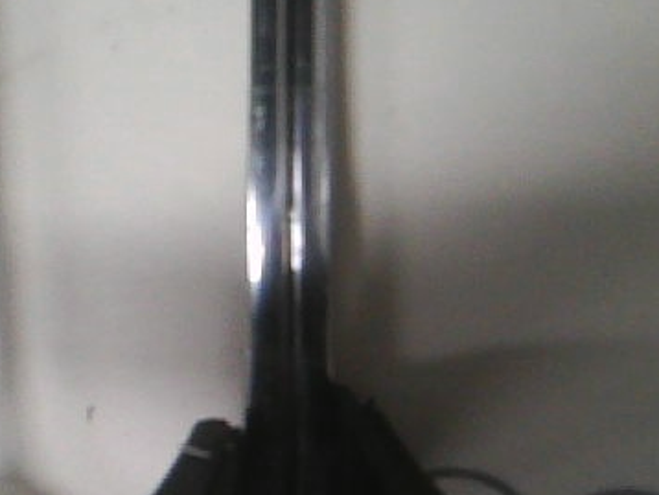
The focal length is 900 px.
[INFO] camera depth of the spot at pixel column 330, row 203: 11.8 centimeters.
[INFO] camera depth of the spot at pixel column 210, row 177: 12.3 centimeters.
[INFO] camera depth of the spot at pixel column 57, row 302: 13.3 centimeters.
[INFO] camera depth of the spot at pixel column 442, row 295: 11.9 centimeters.
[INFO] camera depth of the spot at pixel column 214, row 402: 13.1 centimeters.
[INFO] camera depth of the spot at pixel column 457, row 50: 11.1 centimeters.
